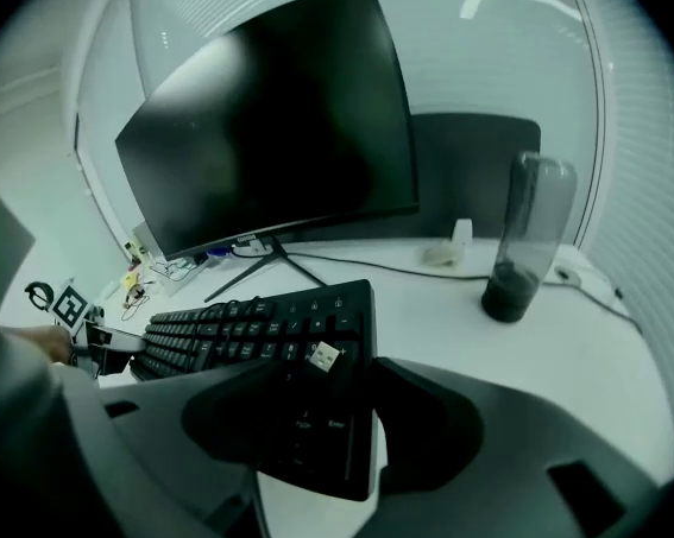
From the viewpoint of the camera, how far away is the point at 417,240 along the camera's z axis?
381 mm

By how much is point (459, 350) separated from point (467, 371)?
2.8 cm

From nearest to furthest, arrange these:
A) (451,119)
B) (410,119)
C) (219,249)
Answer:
(410,119), (451,119), (219,249)

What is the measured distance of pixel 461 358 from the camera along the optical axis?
183 millimetres

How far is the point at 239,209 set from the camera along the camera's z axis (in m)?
0.289

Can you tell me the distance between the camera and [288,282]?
366mm

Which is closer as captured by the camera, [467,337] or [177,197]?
[467,337]

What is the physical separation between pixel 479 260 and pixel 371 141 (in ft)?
0.933

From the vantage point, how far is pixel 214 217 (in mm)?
302

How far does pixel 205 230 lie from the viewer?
320 mm

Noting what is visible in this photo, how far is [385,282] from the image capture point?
0.309 meters

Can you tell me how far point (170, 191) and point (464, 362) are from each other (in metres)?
0.579

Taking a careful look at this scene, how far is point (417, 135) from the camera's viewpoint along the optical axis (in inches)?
10.04

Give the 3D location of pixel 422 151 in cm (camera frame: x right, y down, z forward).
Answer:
(15.3, -20.7, 26.9)

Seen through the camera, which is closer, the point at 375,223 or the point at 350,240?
the point at 375,223

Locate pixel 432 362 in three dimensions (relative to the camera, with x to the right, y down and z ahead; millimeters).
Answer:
(115, 113, 190)

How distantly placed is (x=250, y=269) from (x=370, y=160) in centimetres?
34.5
